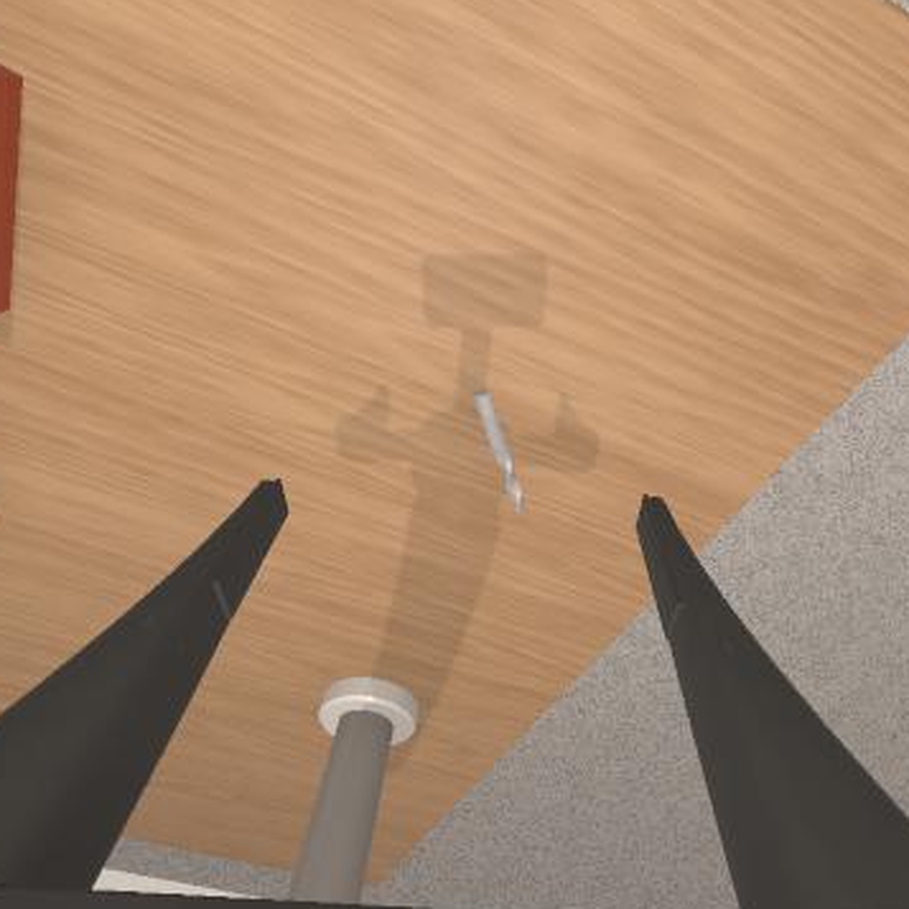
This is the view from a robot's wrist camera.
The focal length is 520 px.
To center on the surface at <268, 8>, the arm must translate left.
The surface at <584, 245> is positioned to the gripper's right.
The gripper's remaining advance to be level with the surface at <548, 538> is 0.164 meters.
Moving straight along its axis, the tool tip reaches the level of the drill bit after 0.154 meters.
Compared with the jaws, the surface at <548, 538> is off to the right.
